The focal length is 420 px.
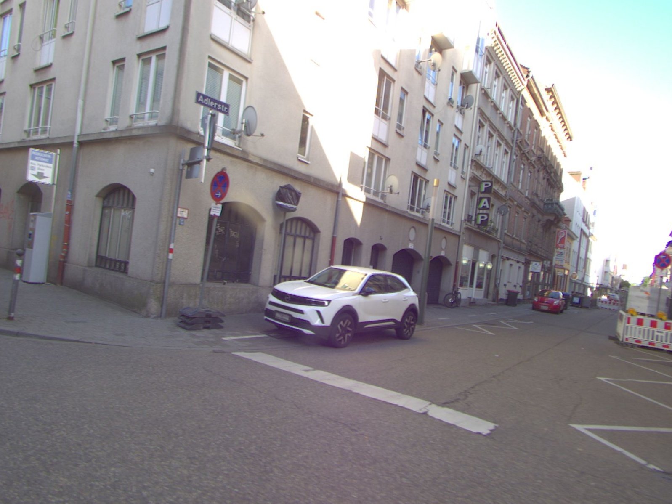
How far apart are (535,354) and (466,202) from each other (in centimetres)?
1210

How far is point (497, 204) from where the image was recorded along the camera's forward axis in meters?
25.6

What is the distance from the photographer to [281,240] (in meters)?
11.3

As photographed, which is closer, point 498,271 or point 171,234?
point 171,234

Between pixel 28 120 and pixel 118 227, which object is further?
pixel 28 120

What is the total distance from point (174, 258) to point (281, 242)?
3.27 meters

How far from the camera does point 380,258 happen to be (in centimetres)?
1559

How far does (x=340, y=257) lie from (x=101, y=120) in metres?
7.15

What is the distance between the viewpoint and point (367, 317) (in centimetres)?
857

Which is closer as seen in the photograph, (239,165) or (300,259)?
(239,165)

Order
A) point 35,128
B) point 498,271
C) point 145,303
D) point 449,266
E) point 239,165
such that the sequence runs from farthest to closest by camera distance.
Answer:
point 498,271 → point 449,266 → point 35,128 → point 239,165 → point 145,303

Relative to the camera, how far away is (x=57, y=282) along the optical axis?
10159 millimetres

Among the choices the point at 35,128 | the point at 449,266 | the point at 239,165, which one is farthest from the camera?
the point at 449,266

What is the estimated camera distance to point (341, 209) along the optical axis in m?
12.9

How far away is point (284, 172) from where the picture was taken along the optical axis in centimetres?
1065

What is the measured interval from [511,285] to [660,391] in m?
23.3

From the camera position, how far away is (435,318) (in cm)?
1555

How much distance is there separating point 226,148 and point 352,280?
4078 millimetres

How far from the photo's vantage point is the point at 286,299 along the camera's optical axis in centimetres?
797

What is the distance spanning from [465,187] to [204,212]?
15.5 meters

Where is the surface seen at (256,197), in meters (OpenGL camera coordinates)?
(-1.91, 1.26, -10.14)

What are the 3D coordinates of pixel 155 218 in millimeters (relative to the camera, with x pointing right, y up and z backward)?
(-3601, 628, -8397)

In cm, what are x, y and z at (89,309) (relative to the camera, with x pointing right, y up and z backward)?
(-479, -107, -817)
